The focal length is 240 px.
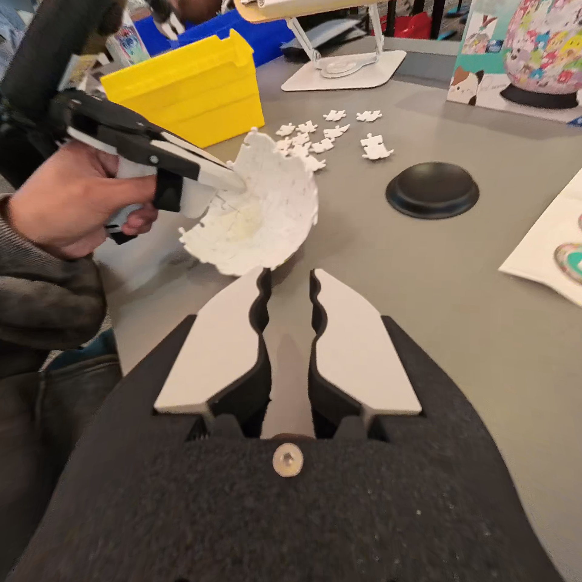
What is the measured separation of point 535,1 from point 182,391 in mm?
470

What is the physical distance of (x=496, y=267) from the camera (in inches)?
8.12

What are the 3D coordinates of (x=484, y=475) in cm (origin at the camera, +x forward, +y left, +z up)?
(5.1, -4.0, -3.8)

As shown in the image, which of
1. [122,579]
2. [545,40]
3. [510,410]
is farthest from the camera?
[545,40]

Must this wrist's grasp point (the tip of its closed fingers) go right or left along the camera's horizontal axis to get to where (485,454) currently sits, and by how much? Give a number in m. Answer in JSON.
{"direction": "right", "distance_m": 0.044}

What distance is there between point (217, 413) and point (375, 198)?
0.937ft

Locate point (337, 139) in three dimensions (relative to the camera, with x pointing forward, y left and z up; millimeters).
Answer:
(372, -71, 231)

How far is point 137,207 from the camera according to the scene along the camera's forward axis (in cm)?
24.4

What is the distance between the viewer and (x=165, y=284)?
275 mm

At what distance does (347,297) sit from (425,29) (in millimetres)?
2824

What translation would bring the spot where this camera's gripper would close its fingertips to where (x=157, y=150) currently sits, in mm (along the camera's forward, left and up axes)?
(52, 106, 102)

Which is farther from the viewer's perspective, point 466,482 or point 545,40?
point 545,40

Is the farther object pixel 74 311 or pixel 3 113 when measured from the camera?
pixel 74 311

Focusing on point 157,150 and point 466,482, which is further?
point 157,150

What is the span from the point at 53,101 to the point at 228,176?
13.0 cm

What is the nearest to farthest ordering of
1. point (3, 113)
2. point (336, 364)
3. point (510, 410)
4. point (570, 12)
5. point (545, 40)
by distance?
point (336, 364) < point (510, 410) < point (3, 113) < point (570, 12) < point (545, 40)

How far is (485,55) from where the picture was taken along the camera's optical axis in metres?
0.31

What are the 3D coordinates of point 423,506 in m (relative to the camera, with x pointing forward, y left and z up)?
(0.043, -0.024, -0.038)

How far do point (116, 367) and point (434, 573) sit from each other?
34.8 cm

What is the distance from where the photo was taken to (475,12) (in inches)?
11.44

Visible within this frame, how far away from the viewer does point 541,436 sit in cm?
14.2

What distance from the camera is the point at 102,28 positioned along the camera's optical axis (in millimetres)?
173

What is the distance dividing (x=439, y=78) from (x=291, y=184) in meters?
0.40

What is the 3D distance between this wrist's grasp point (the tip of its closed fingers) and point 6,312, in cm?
25.0

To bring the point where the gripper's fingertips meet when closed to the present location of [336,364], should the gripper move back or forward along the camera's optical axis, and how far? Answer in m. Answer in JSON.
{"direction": "back", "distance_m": 0.069}

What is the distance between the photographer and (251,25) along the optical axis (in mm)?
605

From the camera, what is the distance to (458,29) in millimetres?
2322
